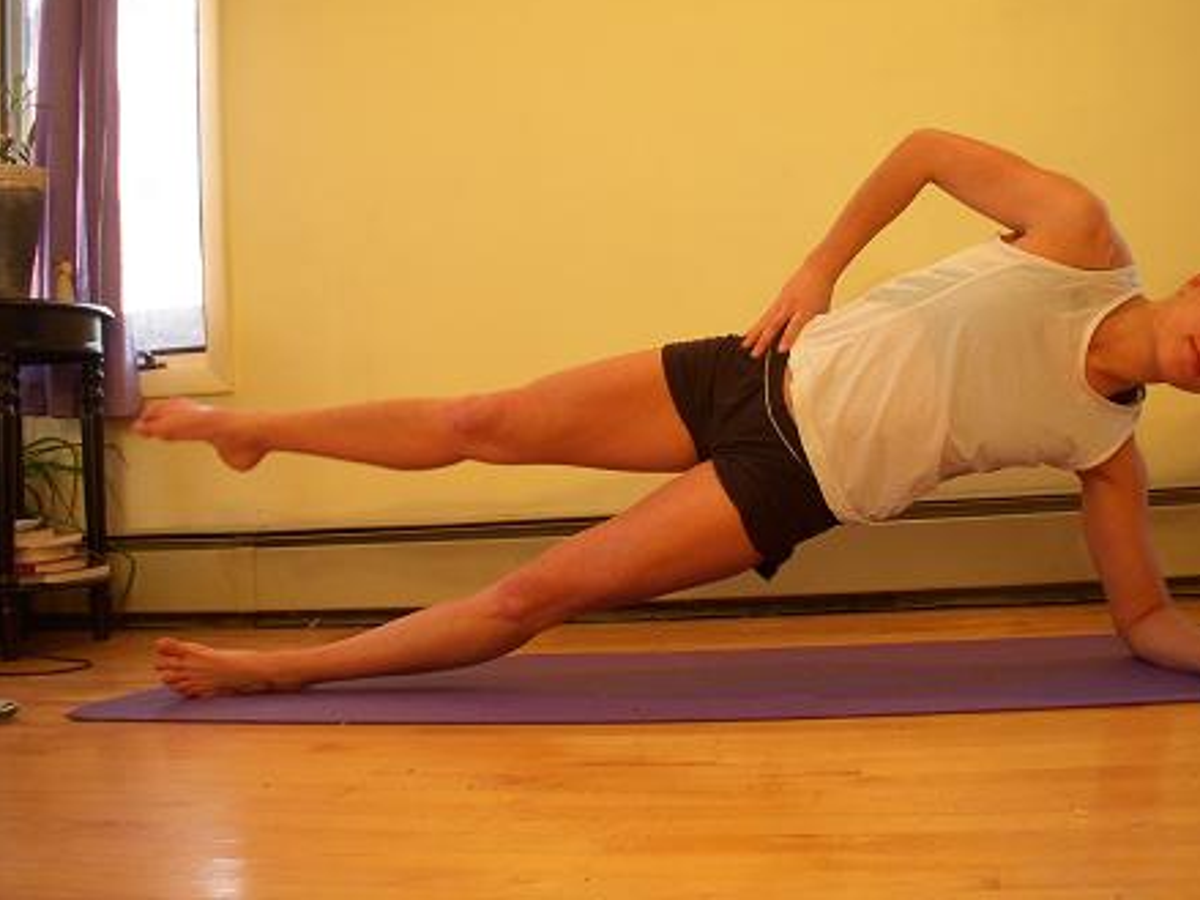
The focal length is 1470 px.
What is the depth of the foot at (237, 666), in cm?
225.0
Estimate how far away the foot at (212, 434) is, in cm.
219.0
